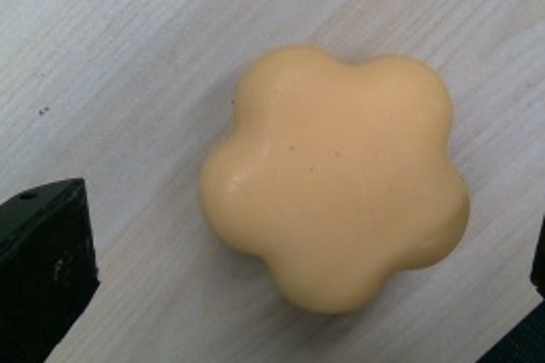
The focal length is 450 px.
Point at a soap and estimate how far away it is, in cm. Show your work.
Pixel: (334, 175)
Edge pixels: (199, 179), (463, 179)
Span in pixels = 463 − 199 = 264 px
Real span ≈ 6.1 cm
Depth = focal length × real span / span in pixels = 450 × 6.1 / 264 = 10.4 cm
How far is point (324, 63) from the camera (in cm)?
10.2
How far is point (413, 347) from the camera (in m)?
0.140
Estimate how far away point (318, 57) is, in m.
0.103
